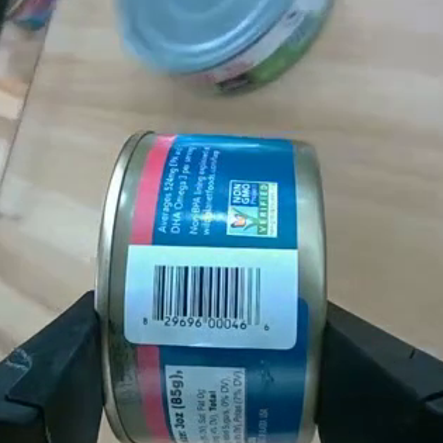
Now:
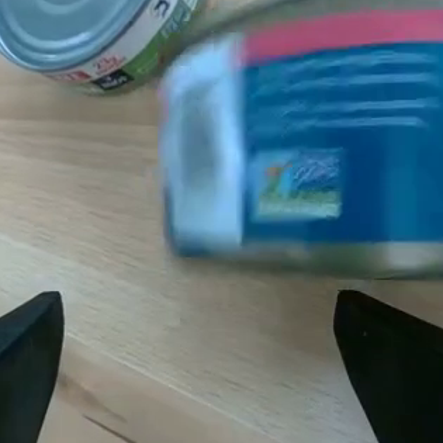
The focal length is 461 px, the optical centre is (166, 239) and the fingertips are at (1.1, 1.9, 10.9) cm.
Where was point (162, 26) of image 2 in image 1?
[290, 34]
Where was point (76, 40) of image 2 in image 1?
[208, 45]
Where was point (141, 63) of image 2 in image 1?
[265, 69]
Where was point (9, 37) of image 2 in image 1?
[139, 38]
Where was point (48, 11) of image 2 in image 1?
[180, 17]
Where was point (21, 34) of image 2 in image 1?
[152, 36]
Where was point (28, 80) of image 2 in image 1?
[149, 78]
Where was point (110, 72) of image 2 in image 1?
[236, 75]
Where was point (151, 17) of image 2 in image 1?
[283, 26]
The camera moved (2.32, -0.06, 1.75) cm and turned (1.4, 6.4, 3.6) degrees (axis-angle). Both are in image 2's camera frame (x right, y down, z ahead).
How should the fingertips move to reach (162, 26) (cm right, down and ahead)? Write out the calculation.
Match in image 1: (290, 34)
Lens distortion: small
Without the rotation = (290, 34) rotated by (-1.4, -6.4, -3.6) degrees = (223, 46)
Disparity in x = 223 - 162 = 61 px
Pixels from centre = 223 - 166 = 57 px
Depth = (focal length * move right - pixels from centre * move ahead) / disparity = (461 * 2.32 - 57 * 1.75) / 61 = (1069.52 - 99.75) / 61 = 969.77 / 61 = 15.9 cm
Right of the camera = (x - centre x) * depth / focal length = (162 - 166) * 15.9 / 461 = -0.1 cm
Down from the camera = (y - centre y) * depth / focal length = (26 - 239) * 15.9 / 461 = -7.3 cm
From the fingertips = (right, down, depth) - fingertips = (-0.1, -7.3, 15.9) - (1.1, 1.9, 10.9) = (-1.2, -9.2, 5.0) cm
Between the fingers? no
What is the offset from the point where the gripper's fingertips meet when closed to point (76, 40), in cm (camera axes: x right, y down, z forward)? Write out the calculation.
Match in image 1: (208, 45)
Lens distortion: small
Without the rotation = (208, 45) rotated by (-1.4, -6.4, -3.6) degrees = (145, 58)
Disparity in x = 145 - 76 = 69 px
Pixels from centre = 145 - 166 = -21 px
Depth = (focal length * move right - pixels from centre * move ahead) / disparity = (461 * 2.32 - (-21) * 1.75) / 69 = (1069.52 - (-36.75)) / 69 = 1106.27 / 69 = 16.0 cm
Right of the camera = (x - centre x) * depth / focal length = (76 - 166) * 16.0 / 461 = -3.1 cm
Down from the camera = (y - centre y) * depth / focal length = (40 - 239) * 16.0 / 461 = -6.9 cm
From the fingertips = (right, down, depth) - fingertips = (-3.1, -6.9, 16.0) - (1.1, 1.9, 10.9) = (-4.2, -8.8, 5.1) cm
Between the fingers? no
